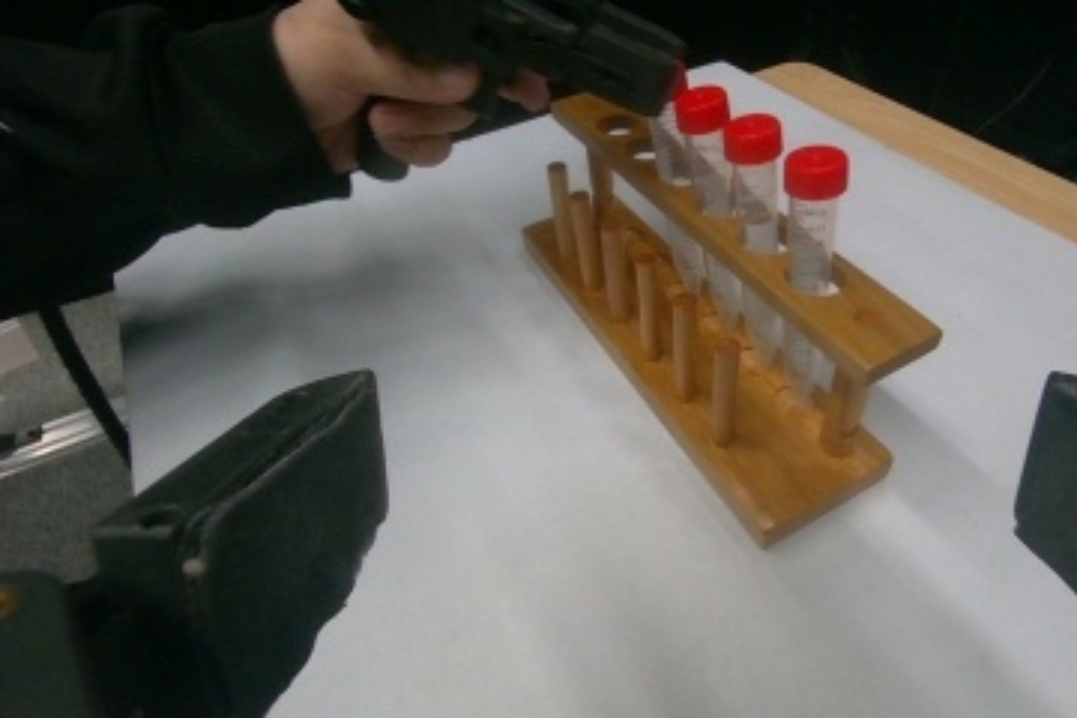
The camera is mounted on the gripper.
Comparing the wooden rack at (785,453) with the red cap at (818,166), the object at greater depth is the wooden rack.
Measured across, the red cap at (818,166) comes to 20 mm.
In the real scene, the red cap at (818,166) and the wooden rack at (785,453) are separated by 120 mm, point to point.
